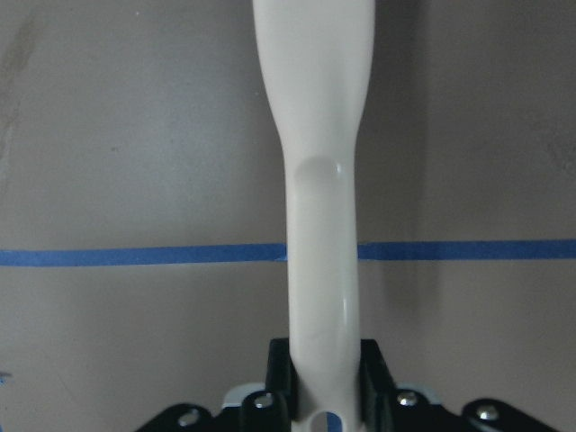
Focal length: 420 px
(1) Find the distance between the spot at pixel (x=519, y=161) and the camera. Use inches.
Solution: Depth: 7.4 inches.
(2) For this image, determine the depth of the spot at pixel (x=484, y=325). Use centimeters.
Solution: Roughly 21.8 centimeters from the viewpoint.
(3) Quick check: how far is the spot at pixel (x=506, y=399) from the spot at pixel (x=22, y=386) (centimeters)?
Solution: My estimate is 30.2 centimeters.
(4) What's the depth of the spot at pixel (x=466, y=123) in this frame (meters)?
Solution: Roughly 0.185 meters from the viewpoint.
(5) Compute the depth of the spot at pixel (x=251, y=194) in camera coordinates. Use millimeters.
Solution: 212 millimeters.
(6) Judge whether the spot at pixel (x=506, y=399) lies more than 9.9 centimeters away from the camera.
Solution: yes
